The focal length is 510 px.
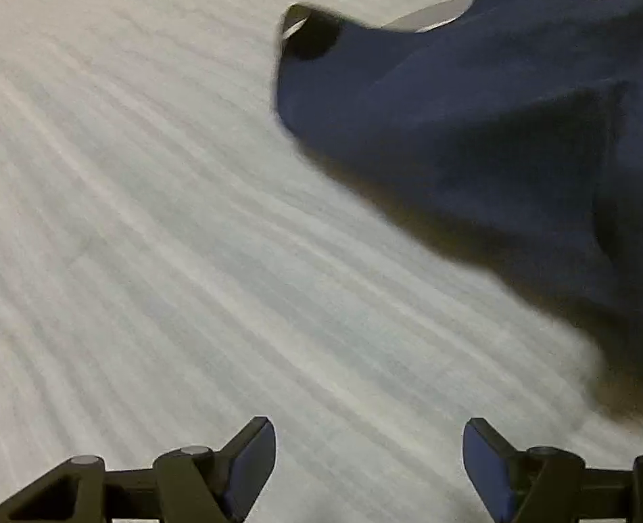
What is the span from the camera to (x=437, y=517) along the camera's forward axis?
8.98 inches

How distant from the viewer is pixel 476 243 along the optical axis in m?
0.312

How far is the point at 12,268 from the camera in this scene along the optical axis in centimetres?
35.0

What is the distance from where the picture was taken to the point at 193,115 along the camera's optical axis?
41.4 centimetres

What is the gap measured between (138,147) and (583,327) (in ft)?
1.205

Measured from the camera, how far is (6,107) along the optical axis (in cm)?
46.9

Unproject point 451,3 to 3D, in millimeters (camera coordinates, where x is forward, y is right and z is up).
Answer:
(469, 130, 277)

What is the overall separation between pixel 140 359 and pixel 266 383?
0.085m

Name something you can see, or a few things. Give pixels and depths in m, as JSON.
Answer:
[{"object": "white bedspread", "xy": [75, 178], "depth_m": 0.393}]

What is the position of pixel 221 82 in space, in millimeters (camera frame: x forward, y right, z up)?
(433, -93, 165)

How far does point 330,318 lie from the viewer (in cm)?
29.8

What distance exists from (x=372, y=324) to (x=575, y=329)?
12.5cm

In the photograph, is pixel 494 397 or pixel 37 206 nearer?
pixel 494 397

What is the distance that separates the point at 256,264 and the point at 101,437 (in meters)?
0.149

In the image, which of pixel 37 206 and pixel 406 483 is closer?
pixel 406 483

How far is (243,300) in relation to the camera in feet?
1.025

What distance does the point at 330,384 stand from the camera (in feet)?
0.903
